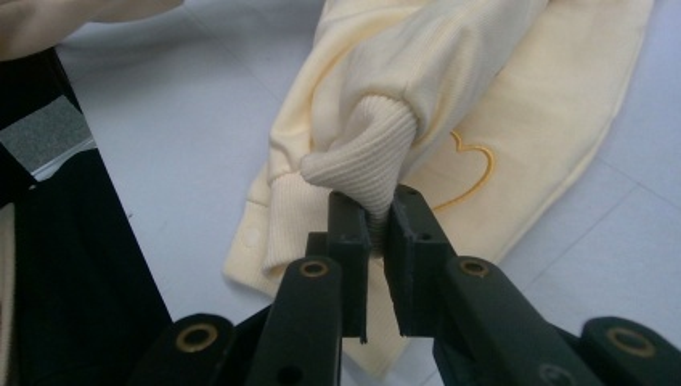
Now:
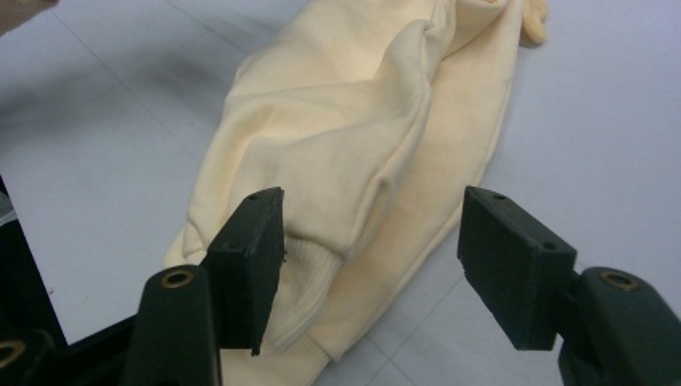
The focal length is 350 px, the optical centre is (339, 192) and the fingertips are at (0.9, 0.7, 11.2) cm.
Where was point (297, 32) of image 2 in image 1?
out of view
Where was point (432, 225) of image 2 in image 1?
[551, 181]
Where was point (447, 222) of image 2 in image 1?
[567, 179]
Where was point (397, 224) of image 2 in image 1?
[510, 175]
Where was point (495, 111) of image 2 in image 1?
[625, 62]
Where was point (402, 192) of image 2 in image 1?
[512, 141]
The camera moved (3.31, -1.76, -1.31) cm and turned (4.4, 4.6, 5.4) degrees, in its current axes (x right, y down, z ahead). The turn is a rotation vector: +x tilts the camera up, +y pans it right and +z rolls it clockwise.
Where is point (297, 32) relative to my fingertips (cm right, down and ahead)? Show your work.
Same point in image 1: out of view, so can't triangulate
Depth ≈ 22.4 cm
Right of the camera = (x - centre x) * depth / focal length = (297 - 339) * 22.4 / 350 = -2.7 cm
Down from the camera = (y - centre y) * depth / focal length = (32 - 192) * 22.4 / 350 = -10.2 cm
Offset = (right, down, depth) - fingertips = (-2.7, -10.2, 22.4) - (0.9, 0.7, 11.2) = (-3.6, -10.9, 11.2) cm
Would the fingertips close on that exact spot? no
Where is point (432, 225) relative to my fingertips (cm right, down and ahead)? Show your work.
Same point in image 1: (551, 181)
Lens distortion: small
Without the rotation = (551, 181) rotated by (-4.4, -4.6, -5.4) degrees = (513, 190)
Parallax in x = 513 - 432 = 81 px
Pixels from centre = 513 - 339 = 174 px
Depth = (focal length * move right - pixels from centre * move ahead) / parallax = (350 * 3.31 - 174 * (-1.31)) / 81 = (1158.5 - (-227.94)) / 81 = 1386.44 / 81 = 17.1 cm
Right of the camera = (x - centre x) * depth / focal length = (432 - 339) * 17.1 / 350 = 4.5 cm
Down from the camera = (y - centre y) * depth / focal length = (225 - 192) * 17.1 / 350 = 1.6 cm
Offset = (right, down, depth) - fingertips = (4.5, 1.6, 17.1) - (0.9, 0.7, 11.2) = (3.6, 0.9, 5.9) cm
Would the fingertips close on that exact spot? no
